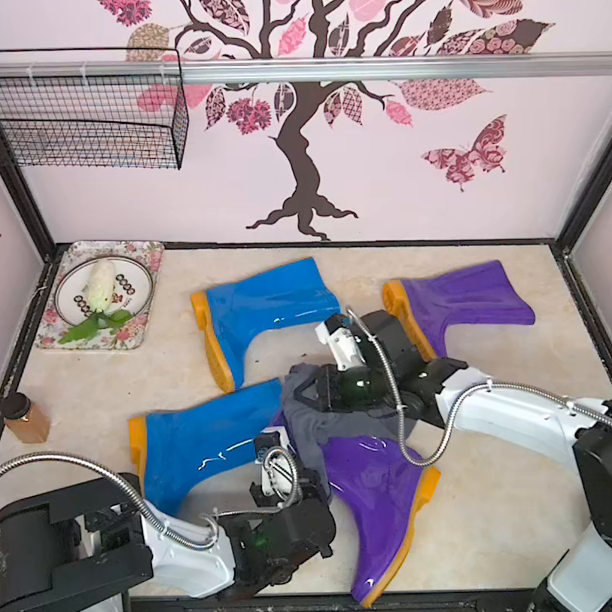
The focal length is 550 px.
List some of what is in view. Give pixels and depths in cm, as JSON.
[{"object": "black wire basket", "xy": [25, 111], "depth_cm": 96.4}, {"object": "brown bottle black cap", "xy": [25, 420], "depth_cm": 87.1}, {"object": "white flower with leaves", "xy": [102, 276], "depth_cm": 111.1}, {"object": "patterned plate", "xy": [133, 287], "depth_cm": 113.7}, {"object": "floral tray", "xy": [101, 296], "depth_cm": 108.2}]
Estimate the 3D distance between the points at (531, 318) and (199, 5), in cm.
83.3
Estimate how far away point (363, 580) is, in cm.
73.1
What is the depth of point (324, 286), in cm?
114.7
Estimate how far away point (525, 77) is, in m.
1.00
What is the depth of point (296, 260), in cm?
118.6
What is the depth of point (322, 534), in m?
0.64
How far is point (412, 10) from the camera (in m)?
0.89
